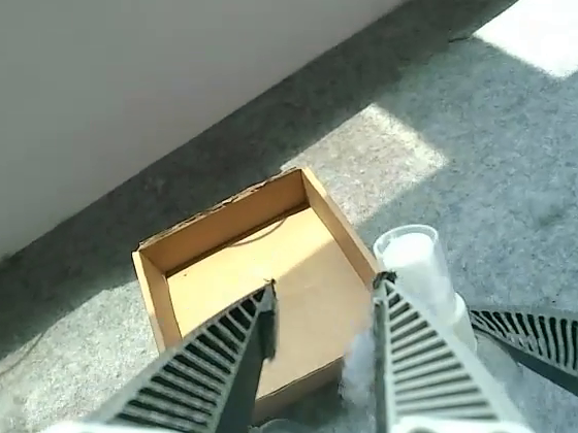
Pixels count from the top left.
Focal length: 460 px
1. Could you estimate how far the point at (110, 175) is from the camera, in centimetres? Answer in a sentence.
In camera coordinates, the point at (110, 175) has a depth of 46.3 centimetres.
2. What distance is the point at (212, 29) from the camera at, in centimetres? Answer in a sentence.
From the viewpoint of this photo, the point at (212, 29) is 43.6 centimetres away.
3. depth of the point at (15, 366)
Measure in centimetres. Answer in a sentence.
Relative to the camera, the point at (15, 366) sits at a depth of 37.2 centimetres.
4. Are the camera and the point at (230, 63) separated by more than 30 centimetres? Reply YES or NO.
YES
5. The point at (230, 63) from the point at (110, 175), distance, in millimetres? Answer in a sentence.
The distance separating the point at (230, 63) and the point at (110, 175) is roughly 163 millimetres.
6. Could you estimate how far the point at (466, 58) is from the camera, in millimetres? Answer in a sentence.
The depth of the point at (466, 58) is 477 millimetres.
